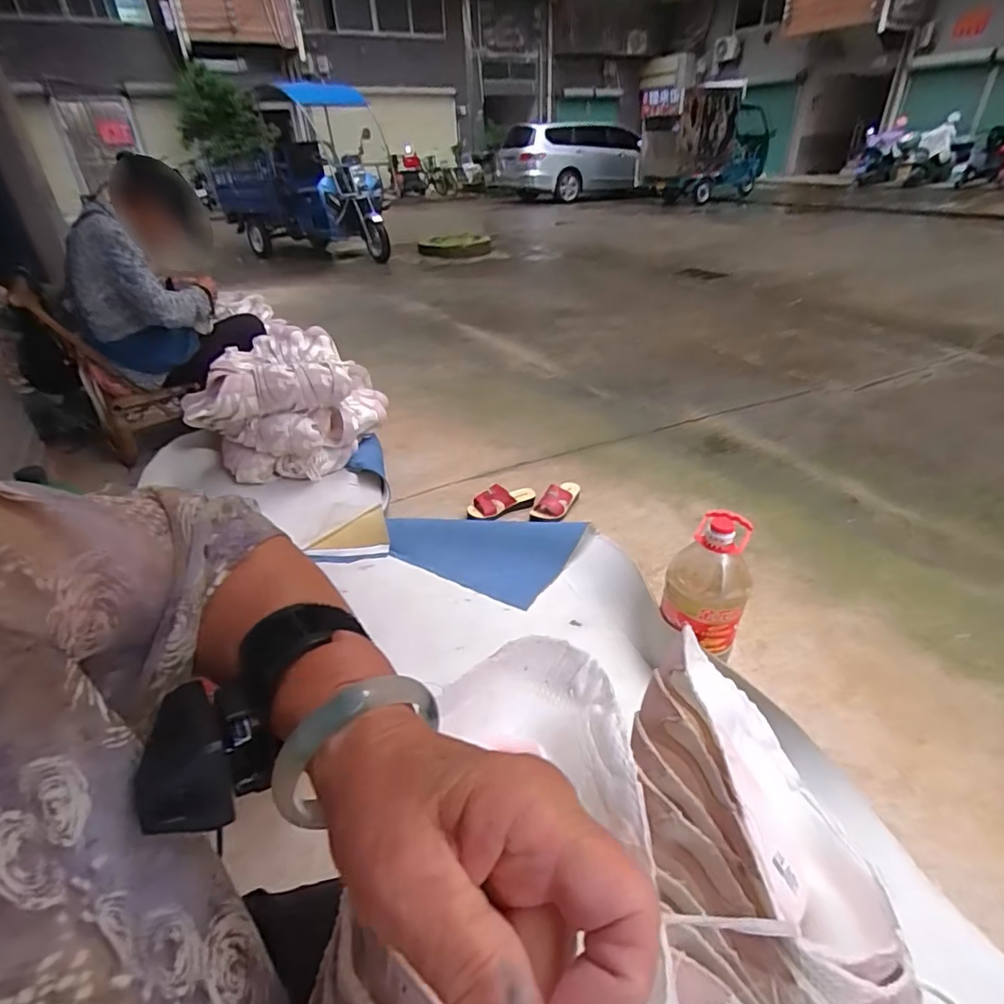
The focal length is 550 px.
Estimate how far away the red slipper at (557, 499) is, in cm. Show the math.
Edges: (573, 482), (539, 521)
Actual size parallel to the image plane ~ 15.4 cm
Size in pixels = sqrt((573 - 539)**2 + (521 - 482)**2) = 52 px
Distance = focal length * actual size / size in pixels = 550 * 15.4 / 52 = 162.9 cm
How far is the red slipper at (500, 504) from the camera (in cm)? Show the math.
Edges: (466, 515), (534, 490)
Actual size parallel to the image plane ~ 21.5 cm
Size in pixels = sqrt((534 - 466)**2 + (515 - 490)**2) = 72 px
Distance = focal length * actual size / size in pixels = 550 * 21.5 / 72 = 164.2 cm
